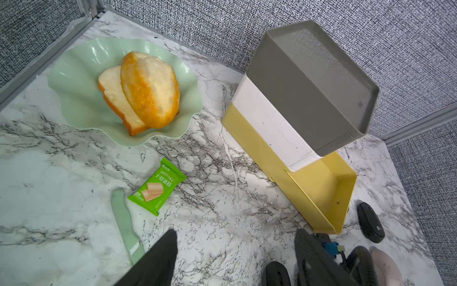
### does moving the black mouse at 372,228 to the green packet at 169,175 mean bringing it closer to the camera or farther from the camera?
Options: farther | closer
closer

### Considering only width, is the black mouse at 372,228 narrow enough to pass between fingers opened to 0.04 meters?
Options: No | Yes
No

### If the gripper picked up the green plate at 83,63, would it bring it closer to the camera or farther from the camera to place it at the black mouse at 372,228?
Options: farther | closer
farther

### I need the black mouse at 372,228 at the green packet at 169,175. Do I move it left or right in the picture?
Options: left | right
left

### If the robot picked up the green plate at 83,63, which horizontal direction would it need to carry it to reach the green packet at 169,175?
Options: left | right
right

